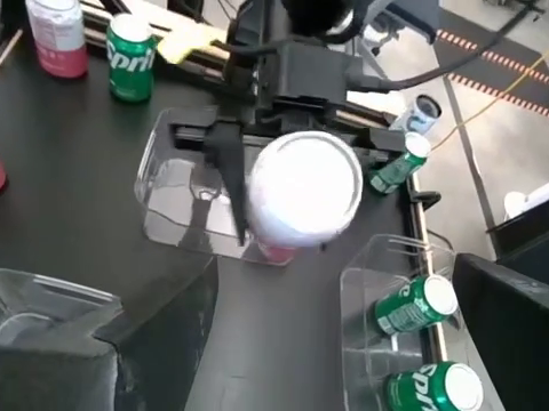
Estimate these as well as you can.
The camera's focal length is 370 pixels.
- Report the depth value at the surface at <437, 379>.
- The depth at the surface at <437, 379> is 43.2 cm.
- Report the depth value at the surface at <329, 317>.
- The depth at the surface at <329, 317> is 55.4 cm.
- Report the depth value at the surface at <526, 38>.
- The depth at the surface at <526, 38> is 347.0 cm.
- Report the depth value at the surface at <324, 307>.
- The depth at the surface at <324, 307> is 56.0 cm.
